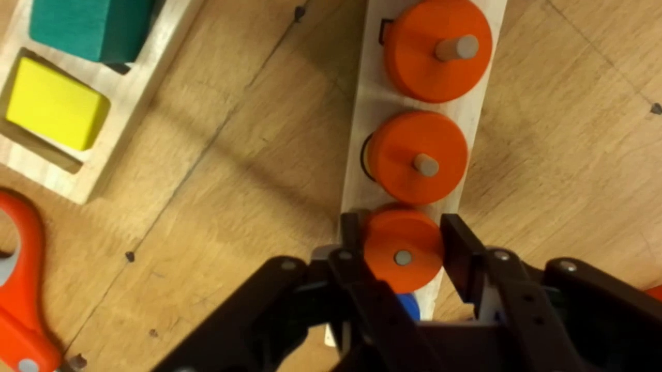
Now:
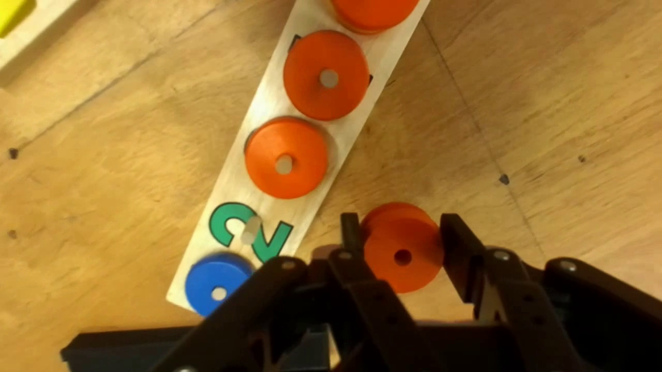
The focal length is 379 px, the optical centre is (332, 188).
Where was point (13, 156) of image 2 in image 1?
[131, 259]
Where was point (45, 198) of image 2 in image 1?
[172, 289]
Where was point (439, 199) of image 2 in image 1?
[584, 157]
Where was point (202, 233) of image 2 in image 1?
hidden
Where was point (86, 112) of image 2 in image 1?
[185, 193]
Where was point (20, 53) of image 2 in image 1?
[110, 158]
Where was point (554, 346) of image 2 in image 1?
on the gripper
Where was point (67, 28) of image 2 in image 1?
[143, 116]
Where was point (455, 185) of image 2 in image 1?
[598, 135]
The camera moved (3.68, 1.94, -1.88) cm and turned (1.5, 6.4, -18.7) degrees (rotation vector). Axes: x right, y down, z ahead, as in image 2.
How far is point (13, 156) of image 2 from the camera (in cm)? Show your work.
Same point in image 1: (131, 259)
Lens distortion: small
Without the rotation = (131, 259) rotated by (-1.5, -6.4, 18.7) degrees = (58, 194)
Shift in x = 58 - 13 = 45 px
Pixels from centre = 58 - 332 = -274 px
Depth = (focal length * move right - pixels from centre * move ahead) / shift = (379 * 3.68 - (-274) * (-1.88)) / 45 = (1394.72 - 515.12) / 45 = 879.6 / 45 = 19.5 cm
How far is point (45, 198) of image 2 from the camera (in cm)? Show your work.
Same point in image 1: (172, 289)
Lens distortion: small
Without the rotation = (172, 289) rotated by (-1.5, -6.4, 18.7) degrees = (91, 238)
Shift in x = 91 - 45 = 46 px
Pixels from centre = 91 - 332 = -241 px
Depth = (focal length * move right - pixels from centre * move ahead) / shift = (379 * 3.68 - (-241) * (-1.88)) / 46 = (1394.72 - 453.08) / 46 = 941.64 / 46 = 20.5 cm
